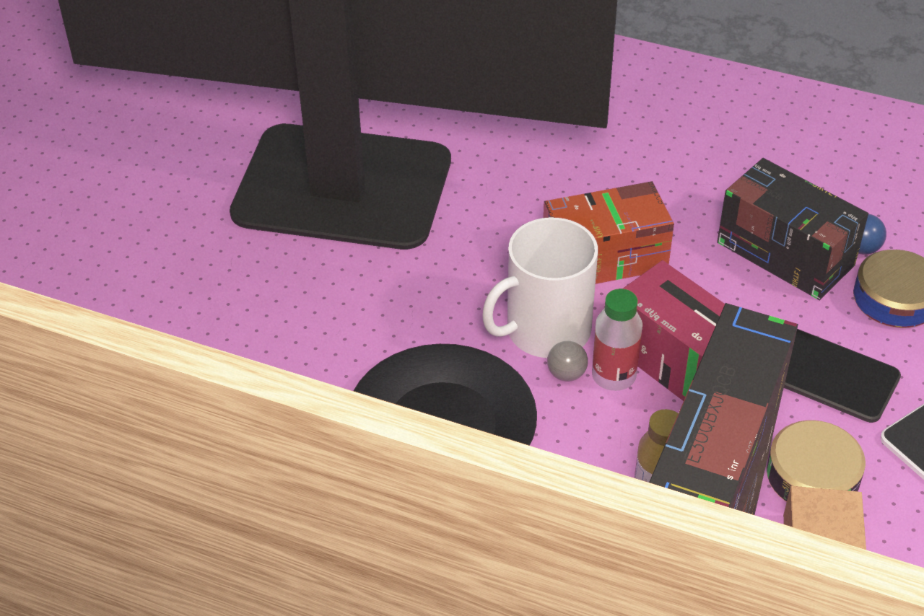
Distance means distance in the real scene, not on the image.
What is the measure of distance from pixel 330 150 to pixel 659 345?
413 mm

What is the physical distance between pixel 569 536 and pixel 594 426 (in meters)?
0.72

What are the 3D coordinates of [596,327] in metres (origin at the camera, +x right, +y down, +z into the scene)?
(0.127, 0.018, 1.424)

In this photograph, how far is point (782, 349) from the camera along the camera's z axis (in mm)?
1105

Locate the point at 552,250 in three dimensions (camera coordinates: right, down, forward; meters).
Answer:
(0.090, -0.057, 1.500)

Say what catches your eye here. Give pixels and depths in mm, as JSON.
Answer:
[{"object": "bottle", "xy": [617, 341], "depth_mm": 1412}, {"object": "box", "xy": [621, 227], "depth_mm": 1521}]

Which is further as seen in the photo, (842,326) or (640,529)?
(842,326)

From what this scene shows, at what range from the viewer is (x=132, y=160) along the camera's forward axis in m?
1.70

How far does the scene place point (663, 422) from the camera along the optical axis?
1.29m

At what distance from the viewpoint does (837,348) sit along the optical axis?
148.8 centimetres

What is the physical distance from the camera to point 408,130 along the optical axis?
5.686ft

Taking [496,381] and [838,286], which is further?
[838,286]

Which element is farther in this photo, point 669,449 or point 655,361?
point 655,361

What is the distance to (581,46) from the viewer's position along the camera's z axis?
146.0 cm

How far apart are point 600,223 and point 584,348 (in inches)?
5.11

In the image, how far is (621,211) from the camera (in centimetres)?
153.7

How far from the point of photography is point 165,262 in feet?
5.22

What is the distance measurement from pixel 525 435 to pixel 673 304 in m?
0.19
